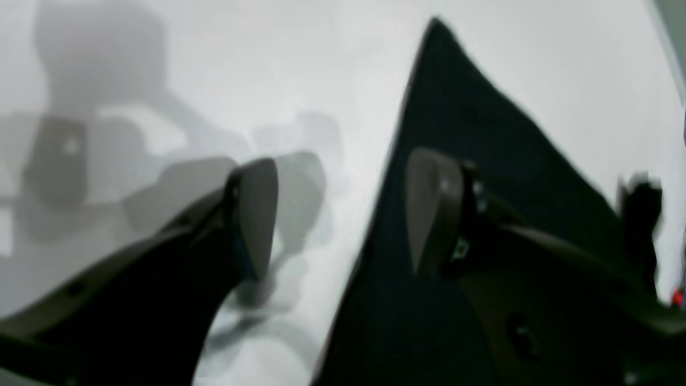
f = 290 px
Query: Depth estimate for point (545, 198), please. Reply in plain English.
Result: The camera is separated from point (545, 198) by 0.285 m.
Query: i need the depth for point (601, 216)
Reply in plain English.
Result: From the lens, point (601, 216) is about 0.340 m away.
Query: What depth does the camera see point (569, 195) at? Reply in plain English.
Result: The z-distance from the camera to point (569, 195) is 0.306 m.
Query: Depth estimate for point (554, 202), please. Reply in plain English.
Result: Point (554, 202) lies at roughly 0.294 m from the camera.
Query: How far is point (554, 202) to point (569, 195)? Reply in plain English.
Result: The estimated distance from point (569, 195) to point (554, 202) is 0.029 m.
